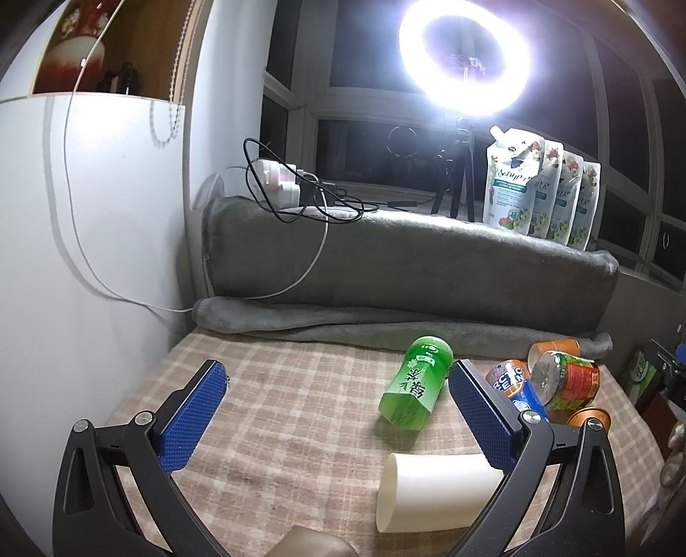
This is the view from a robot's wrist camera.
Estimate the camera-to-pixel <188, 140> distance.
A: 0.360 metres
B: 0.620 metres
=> A
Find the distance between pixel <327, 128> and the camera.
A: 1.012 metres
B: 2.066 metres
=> A
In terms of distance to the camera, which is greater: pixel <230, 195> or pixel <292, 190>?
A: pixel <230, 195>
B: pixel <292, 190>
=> A
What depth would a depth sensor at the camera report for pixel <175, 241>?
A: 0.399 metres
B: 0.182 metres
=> A
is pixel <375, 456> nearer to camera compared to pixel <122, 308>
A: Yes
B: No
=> A
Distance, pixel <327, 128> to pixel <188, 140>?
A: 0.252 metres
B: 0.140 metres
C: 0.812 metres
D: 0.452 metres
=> C
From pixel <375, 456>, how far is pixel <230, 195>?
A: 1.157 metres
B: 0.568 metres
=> B
